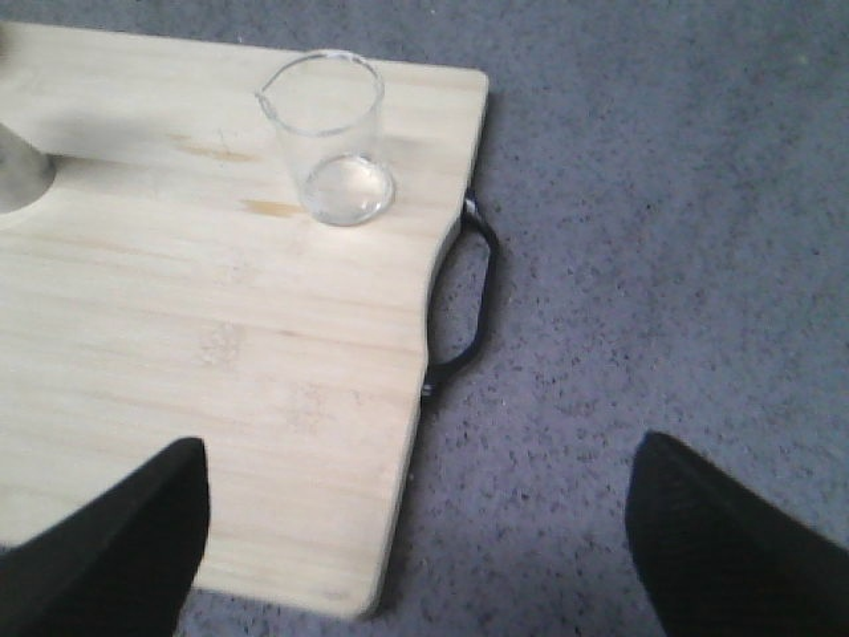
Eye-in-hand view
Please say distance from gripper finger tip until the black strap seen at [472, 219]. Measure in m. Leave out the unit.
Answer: 0.20
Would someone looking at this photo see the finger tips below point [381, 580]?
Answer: no
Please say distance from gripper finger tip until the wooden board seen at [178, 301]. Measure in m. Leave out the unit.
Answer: 0.20
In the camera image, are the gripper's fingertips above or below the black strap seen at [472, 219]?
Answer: below
